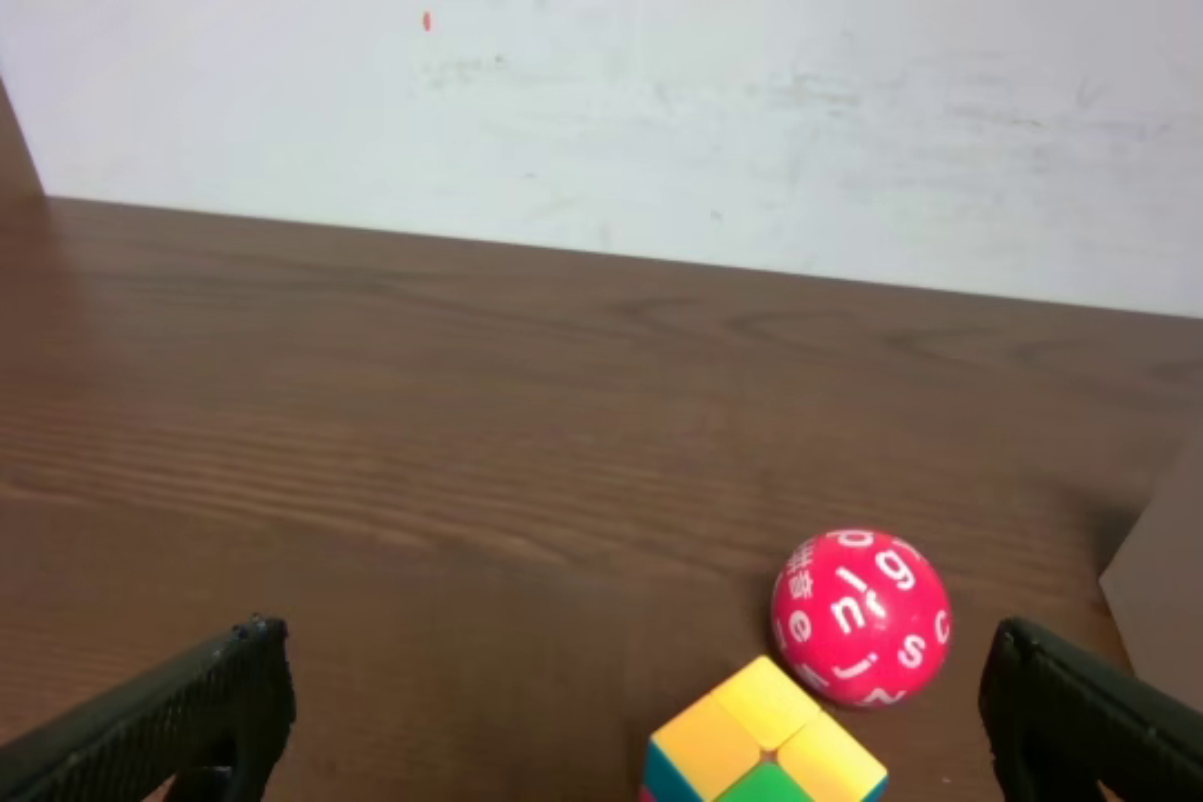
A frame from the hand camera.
With the red numbered ball as the reference, is the multicolour cube near 751,747 down or up on screen?
Answer: down
Is the red numbered ball too wide to fit between the fingers when they open to 5 in?
Answer: no
Which way does the red numbered ball need to move, left or right, to be horizontally centred in the photo?
Answer: left
